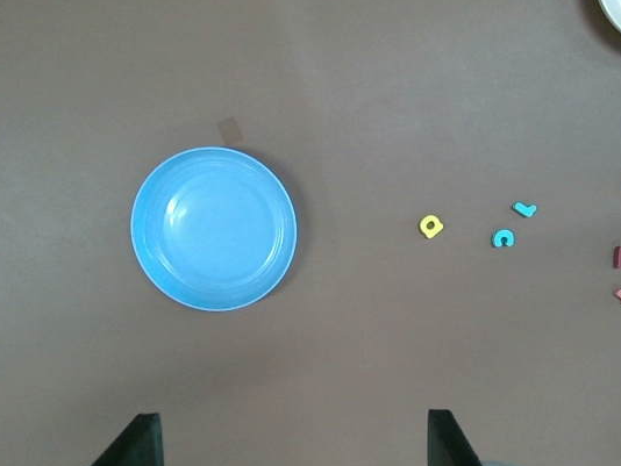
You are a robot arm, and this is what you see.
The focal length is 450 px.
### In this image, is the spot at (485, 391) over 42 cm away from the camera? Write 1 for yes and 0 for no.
1

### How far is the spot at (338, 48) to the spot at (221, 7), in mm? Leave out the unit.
144

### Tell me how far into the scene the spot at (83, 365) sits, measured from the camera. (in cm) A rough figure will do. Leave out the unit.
59

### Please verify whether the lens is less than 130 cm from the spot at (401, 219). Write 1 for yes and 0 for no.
1

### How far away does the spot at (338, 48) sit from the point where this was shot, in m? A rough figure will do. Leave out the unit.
0.54

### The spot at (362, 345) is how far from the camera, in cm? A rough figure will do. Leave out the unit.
58

